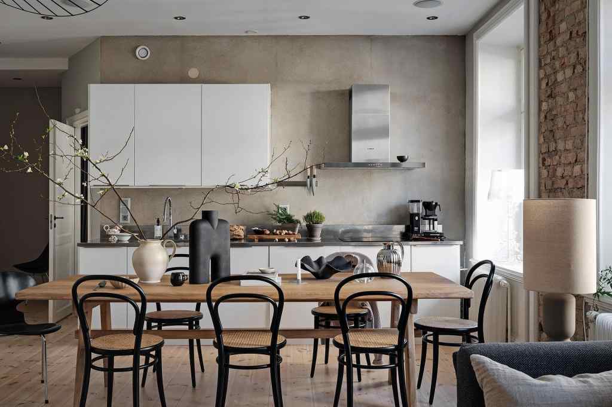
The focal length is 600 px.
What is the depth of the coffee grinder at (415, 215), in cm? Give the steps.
Endpoints: (414, 199), (415, 235)
Real span ~ 34.2 cm
Span in the image = sqrt((415 - 414)**2 + (235 - 199)**2) = 36 px
Depth = focal length * real span / span in the image = 600 * 34.2 / 36 = 570.0 cm
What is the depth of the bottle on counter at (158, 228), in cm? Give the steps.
Endpoints: (158, 217), (158, 239)
Real span ~ 20.3 cm
Span in the image = 239 - 217 = 22 px
Depth = focal length * real span / span in the image = 600 * 20.3 / 22 = 553.6 cm
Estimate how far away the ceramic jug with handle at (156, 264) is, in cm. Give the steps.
Endpoints: (133, 253), (175, 252)
Real span ~ 24.6 cm
Span in the image = sqrt((175 - 133)**2 + (253 - 252)**2) = 42 px
Depth = focal length * real span / span in the image = 600 * 24.6 / 42 = 351.4 cm
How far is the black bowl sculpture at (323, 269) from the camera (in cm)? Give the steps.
Endpoints: (300, 267), (353, 267)
Real span ~ 32.3 cm
Span in the image = 353 - 300 = 53 px
Depth = focal length * real span / span in the image = 600 * 32.3 / 53 = 365.7 cm
